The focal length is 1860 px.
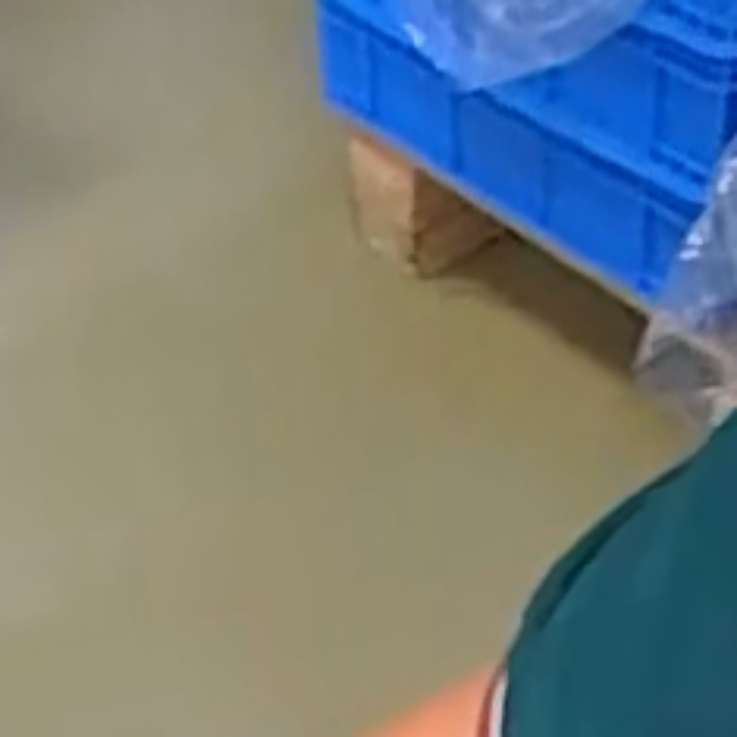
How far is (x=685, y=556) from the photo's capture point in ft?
1.118

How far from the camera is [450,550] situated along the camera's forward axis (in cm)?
162.8

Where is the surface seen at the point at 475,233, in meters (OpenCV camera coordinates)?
(0.081, -0.103, 1.425)

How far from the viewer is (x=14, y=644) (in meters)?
1.481

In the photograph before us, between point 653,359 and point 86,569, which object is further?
point 86,569

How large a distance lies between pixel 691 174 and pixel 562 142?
4.03 inches

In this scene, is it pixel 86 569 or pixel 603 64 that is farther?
pixel 86 569

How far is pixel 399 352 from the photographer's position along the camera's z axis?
5.149 ft

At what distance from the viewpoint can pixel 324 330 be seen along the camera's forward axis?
1.545m

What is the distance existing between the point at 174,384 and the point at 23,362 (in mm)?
137

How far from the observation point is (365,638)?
163.2 centimetres

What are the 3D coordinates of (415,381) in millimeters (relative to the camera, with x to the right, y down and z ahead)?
(40, 10, 1582)

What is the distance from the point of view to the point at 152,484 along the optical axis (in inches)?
59.17

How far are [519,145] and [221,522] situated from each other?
0.464 m

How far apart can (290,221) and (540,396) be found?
0.913 ft

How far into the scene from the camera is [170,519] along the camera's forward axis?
151.7cm

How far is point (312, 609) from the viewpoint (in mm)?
1603

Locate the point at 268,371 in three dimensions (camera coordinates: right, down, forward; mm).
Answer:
(-83, 2, 1534)

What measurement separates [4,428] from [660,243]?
54.5 cm

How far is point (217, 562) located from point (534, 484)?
294mm
